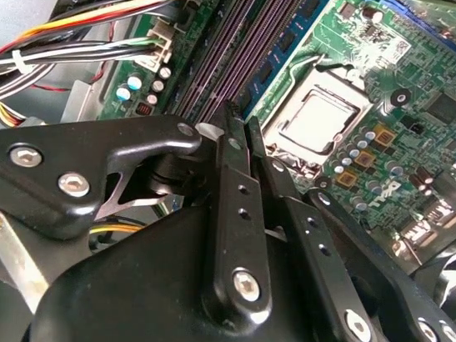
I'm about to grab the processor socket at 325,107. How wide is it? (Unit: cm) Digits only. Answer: 5.5
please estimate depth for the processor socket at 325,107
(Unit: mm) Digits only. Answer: 195
